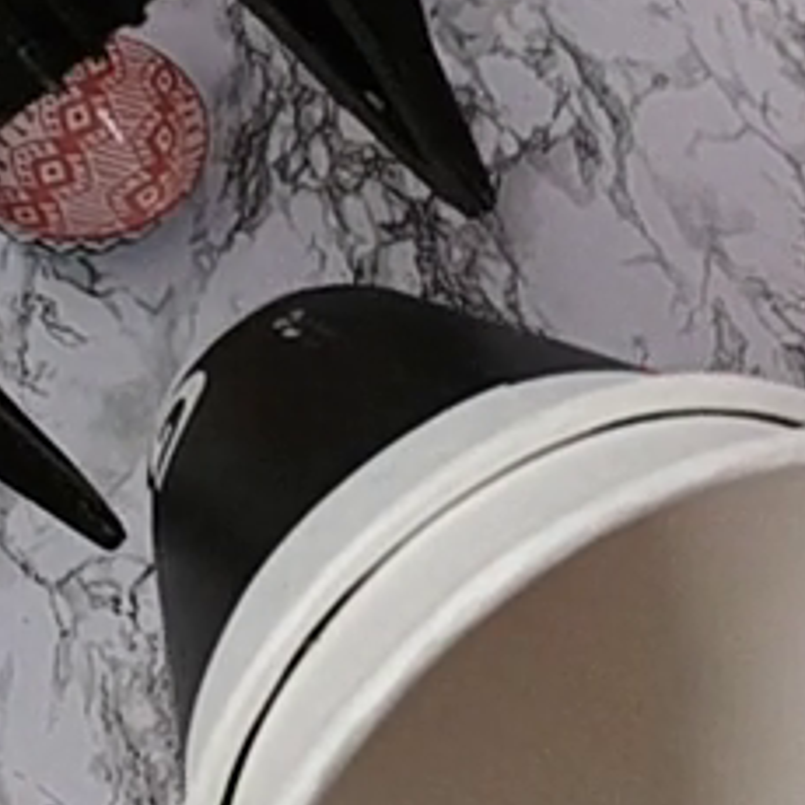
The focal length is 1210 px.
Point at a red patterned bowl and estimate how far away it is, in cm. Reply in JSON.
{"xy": [89, 169], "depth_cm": 56.8}
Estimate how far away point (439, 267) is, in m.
0.577
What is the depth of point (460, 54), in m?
0.650
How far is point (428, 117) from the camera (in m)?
0.209
